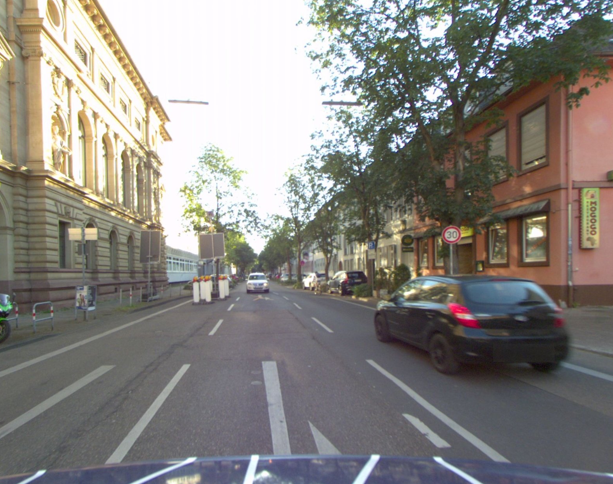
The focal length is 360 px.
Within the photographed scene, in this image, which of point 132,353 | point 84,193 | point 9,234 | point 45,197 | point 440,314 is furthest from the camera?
point 84,193

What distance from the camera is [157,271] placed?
29.3 meters

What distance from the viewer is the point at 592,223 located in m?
13.5

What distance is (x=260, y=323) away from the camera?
37.5ft

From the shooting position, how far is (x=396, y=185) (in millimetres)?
14507

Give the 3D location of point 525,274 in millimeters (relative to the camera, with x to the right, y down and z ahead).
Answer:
(8221, 1356, 15075)

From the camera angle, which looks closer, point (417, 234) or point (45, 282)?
point (45, 282)

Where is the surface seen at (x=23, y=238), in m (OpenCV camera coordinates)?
(-11.53, -0.17, 12.95)

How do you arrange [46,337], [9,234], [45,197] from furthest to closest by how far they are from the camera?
[45,197] → [9,234] → [46,337]

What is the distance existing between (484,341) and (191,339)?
21.9ft

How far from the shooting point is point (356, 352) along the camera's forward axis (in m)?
7.35

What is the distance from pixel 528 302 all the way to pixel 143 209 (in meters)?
28.4

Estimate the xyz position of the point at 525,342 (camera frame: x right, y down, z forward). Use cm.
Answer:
(246, 119, 442)

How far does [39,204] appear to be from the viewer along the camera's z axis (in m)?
13.5

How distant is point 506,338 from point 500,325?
16cm

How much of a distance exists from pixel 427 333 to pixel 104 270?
19.2 m

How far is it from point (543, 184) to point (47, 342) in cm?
1698

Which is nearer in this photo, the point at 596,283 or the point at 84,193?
the point at 596,283

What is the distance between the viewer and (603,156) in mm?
13947

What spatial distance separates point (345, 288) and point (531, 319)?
66.0ft

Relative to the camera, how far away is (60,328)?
33.6 ft

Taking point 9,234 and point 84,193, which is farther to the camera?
point 84,193

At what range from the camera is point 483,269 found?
17477mm
